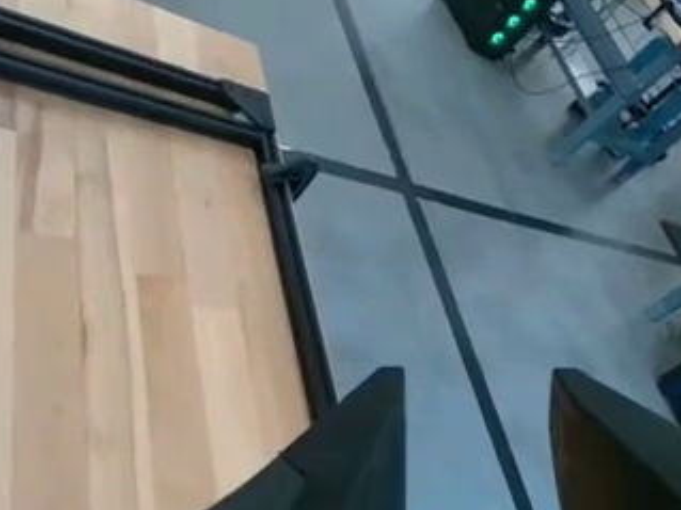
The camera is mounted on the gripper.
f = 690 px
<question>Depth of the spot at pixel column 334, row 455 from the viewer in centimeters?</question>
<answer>roughly 7.2 cm</answer>
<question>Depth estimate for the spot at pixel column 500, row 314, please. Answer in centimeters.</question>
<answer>roughly 233.8 cm</answer>
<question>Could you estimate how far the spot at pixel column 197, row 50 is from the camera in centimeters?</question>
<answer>roughly 83.9 cm</answer>
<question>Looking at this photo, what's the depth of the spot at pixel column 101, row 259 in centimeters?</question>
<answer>roughly 60.1 cm</answer>
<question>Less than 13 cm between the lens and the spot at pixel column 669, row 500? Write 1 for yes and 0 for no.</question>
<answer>1</answer>
